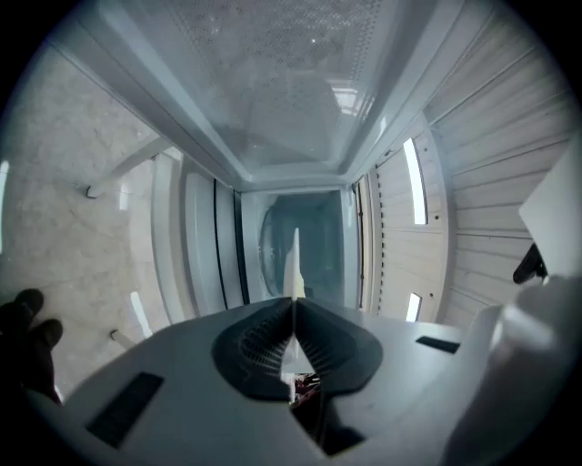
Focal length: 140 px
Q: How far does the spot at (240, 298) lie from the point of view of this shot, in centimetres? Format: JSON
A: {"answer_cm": 24.8}
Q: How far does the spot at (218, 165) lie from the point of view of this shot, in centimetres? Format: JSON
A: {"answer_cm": 14.7}
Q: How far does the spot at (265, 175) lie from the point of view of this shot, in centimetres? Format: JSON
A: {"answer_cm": 19.2}
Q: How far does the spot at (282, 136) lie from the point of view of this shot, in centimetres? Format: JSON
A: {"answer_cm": 12.1}
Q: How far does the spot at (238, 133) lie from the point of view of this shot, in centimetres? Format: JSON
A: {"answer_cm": 10.8}
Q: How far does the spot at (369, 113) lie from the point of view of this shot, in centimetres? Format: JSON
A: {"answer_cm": 8.5}
